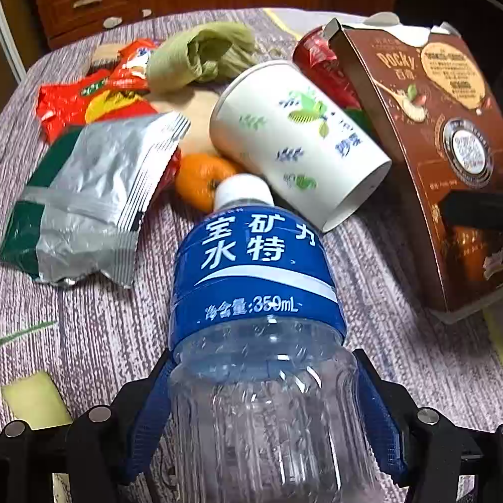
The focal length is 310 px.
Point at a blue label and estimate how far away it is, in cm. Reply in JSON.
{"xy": [250, 261], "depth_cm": 9.9}
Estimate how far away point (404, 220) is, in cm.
16.6
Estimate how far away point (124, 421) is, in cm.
7.1
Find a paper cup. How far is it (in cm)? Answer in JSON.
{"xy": [272, 120], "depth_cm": 13.9}
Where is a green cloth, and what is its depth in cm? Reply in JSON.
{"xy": [214, 50], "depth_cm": 17.8}
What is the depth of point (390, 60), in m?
0.138
